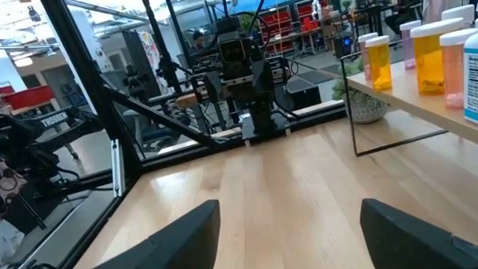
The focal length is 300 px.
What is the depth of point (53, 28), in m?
0.614
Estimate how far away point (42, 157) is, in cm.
73.2
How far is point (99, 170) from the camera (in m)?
0.830
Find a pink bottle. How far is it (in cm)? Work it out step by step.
Position in the image: (454, 39)
Edges: (445, 105), (459, 30)
Size in pixels = √((459 - 445)² + (105 - 30)²) = 76 px
Real size ≈ 6.1 cm
Depth = focal length × real size / size in pixels = 300 × 6.1 / 76 = 24.1 cm
